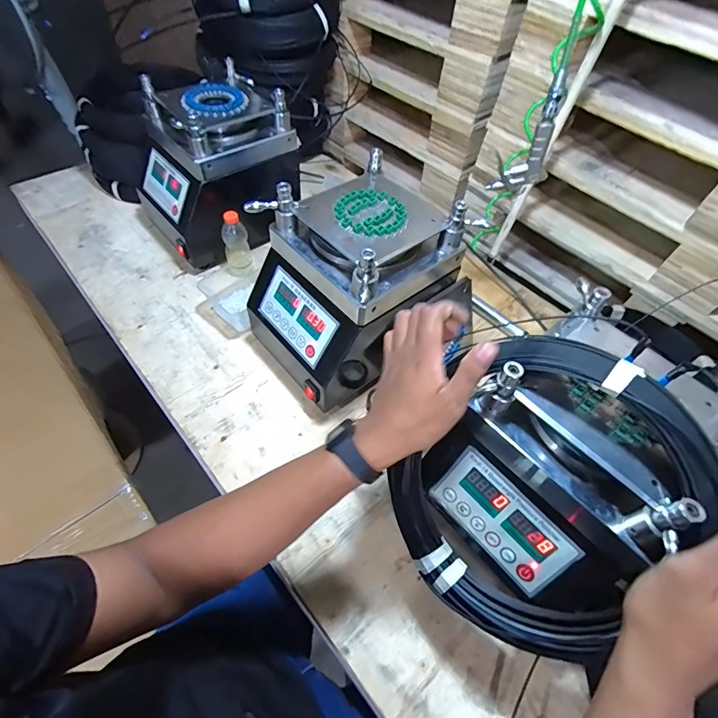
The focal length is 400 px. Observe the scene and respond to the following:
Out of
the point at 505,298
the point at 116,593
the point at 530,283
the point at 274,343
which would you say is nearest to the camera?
the point at 116,593

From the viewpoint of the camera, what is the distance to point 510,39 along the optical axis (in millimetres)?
796

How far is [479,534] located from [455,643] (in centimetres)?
16.3

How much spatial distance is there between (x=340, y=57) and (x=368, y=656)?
4.307ft

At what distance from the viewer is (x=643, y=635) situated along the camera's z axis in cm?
27.3

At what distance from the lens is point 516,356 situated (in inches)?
16.02

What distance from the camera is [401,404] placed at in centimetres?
35.0

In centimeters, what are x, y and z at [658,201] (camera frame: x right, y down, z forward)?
(58.4, -30.8, 78.5)

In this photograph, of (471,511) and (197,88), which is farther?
(197,88)

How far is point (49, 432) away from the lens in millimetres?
1176

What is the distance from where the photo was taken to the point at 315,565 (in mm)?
551

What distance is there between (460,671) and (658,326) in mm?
757

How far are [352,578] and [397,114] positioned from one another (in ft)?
3.891

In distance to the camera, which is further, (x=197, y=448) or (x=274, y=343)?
(x=274, y=343)

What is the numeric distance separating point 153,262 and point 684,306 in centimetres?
110.2

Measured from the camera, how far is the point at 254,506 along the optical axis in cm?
36.8

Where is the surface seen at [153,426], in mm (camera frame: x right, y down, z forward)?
(-729, 241, 1427)

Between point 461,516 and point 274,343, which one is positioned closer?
point 461,516

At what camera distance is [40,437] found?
1.187 m

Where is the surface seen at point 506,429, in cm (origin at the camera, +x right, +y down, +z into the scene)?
(15.5, 7.4, 42.4)

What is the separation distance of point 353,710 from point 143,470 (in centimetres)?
118.4

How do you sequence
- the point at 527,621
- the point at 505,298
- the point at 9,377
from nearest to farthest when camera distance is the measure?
the point at 527,621 < the point at 505,298 < the point at 9,377

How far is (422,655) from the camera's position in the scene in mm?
499
